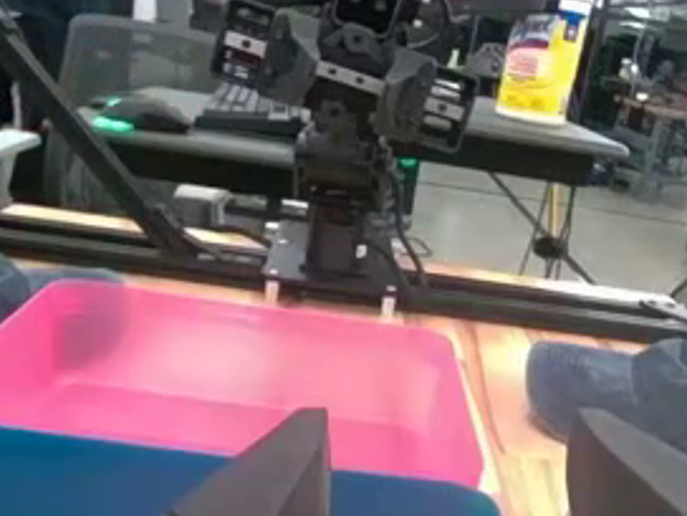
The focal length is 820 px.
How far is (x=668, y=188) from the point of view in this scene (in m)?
4.746

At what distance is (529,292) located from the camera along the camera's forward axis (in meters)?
0.821

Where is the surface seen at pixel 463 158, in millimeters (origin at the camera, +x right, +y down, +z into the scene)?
(163, -133, 1102)

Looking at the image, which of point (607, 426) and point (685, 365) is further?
point (685, 365)

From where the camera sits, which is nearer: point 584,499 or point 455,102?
point 584,499

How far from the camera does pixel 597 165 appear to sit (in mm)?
1107

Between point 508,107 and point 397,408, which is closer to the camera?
point 397,408

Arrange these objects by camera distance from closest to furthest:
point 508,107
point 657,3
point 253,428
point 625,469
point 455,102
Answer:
1. point 625,469
2. point 253,428
3. point 455,102
4. point 508,107
5. point 657,3

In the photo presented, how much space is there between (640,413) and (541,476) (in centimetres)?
8.9

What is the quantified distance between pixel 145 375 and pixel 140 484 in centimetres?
19.5

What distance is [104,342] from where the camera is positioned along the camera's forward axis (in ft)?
1.740

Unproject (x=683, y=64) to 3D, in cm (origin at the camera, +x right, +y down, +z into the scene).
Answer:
(203.2, -115.0, 482.9)

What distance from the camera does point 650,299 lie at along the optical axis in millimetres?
845

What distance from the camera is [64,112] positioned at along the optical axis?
0.729 meters

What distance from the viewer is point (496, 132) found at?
1092 millimetres

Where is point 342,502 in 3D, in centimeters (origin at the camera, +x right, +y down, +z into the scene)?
(0.0, 10.5, 34.7)

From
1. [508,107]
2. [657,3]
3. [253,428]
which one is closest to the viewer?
[253,428]

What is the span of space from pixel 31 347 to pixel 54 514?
0.155 m

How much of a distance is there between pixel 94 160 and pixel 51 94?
6.5cm

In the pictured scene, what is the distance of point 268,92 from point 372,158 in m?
0.165

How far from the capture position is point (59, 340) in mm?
518

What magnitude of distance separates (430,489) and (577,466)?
0.252m

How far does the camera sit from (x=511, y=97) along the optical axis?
120.5 centimetres
